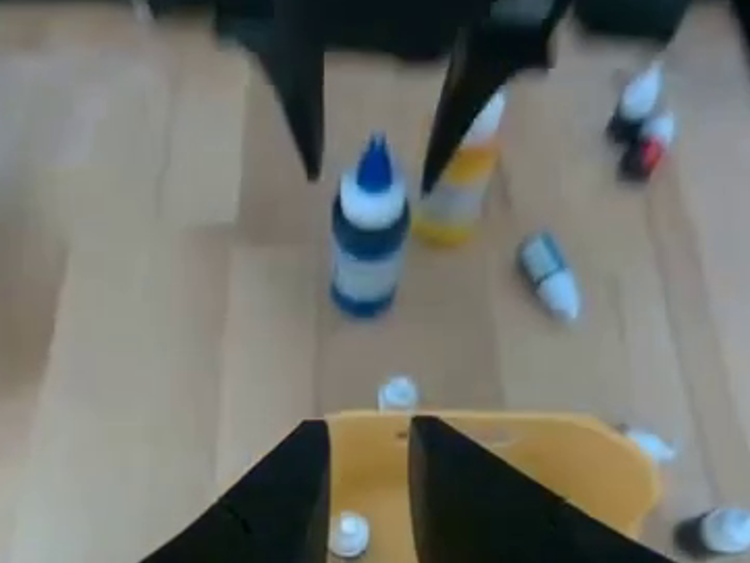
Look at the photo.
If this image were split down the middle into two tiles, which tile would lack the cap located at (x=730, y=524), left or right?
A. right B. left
B
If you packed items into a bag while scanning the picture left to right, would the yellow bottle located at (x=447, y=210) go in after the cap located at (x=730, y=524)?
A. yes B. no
B
